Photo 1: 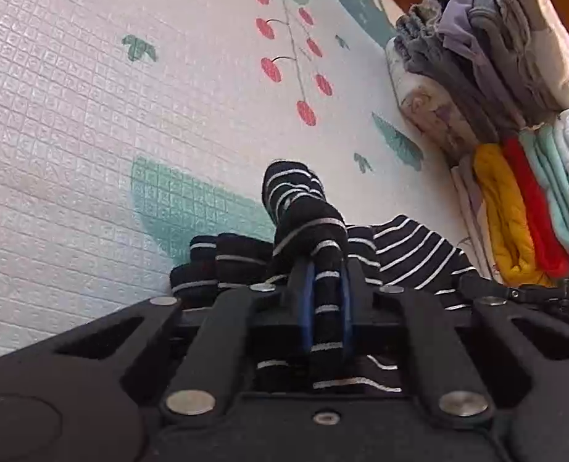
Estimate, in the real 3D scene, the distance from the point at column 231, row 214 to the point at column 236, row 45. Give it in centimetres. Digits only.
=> 15.2
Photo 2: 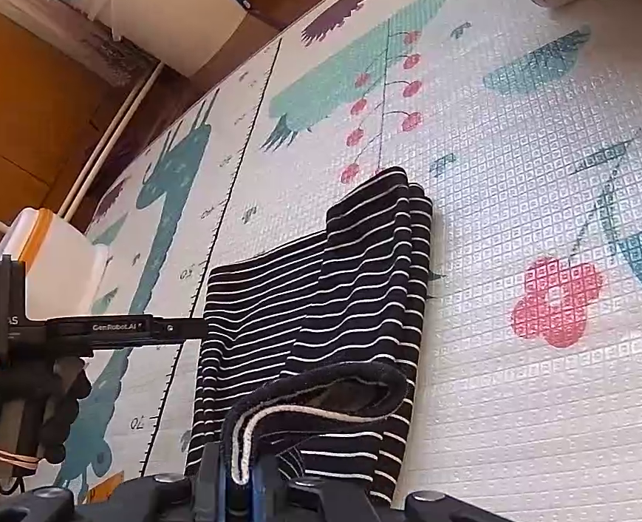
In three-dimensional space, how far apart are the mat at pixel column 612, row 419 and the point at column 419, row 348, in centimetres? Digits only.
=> 14.2
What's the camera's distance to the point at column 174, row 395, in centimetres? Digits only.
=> 54.0
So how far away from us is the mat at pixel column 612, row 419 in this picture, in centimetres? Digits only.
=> 23.2
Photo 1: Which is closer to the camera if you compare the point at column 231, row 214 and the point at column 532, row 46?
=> point at column 231, row 214
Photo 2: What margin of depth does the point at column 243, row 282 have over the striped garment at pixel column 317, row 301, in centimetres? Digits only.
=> 8.2
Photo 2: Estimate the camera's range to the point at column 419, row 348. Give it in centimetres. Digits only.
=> 34.9
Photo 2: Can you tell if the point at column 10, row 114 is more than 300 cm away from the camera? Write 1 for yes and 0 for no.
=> 0
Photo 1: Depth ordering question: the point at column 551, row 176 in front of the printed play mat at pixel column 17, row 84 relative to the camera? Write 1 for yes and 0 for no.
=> 0
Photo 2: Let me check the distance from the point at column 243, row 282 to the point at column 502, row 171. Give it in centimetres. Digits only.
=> 25.7
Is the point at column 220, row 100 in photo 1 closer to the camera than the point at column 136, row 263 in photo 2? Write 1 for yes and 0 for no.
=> 1
